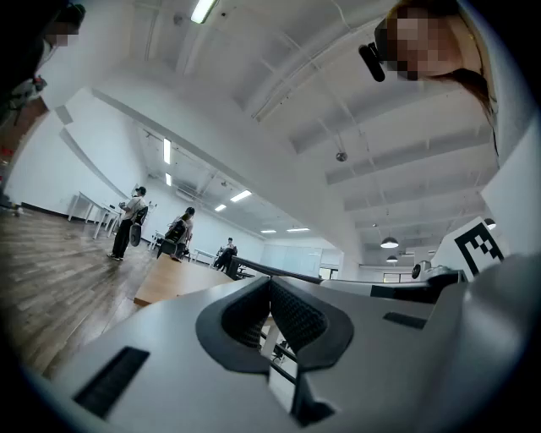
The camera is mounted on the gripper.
<question>Any idea how far the point at x=265, y=210 is from the point at x=281, y=118 in m? No need to be exact.</question>
<answer>4.1 m</answer>
<question>depth of the point at x=326, y=216
Measure in m. No need to be exact.</question>
<answer>3.6 m</answer>
<question>How far back from the lens is the point at x=302, y=139 in m? No need to be exact.</question>
<answer>2.7 m</answer>
